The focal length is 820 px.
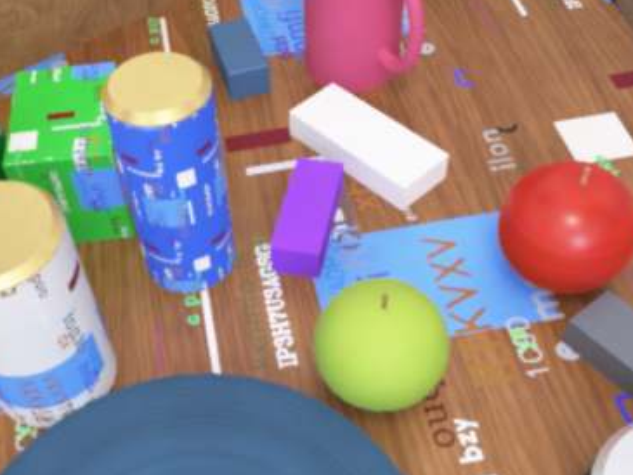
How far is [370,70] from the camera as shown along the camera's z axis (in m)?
0.58

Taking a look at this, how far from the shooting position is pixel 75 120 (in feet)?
1.54

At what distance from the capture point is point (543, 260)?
43.4 centimetres

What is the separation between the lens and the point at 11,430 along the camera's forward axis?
1.362ft

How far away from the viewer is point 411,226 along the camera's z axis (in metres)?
0.51

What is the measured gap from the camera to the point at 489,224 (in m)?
0.51
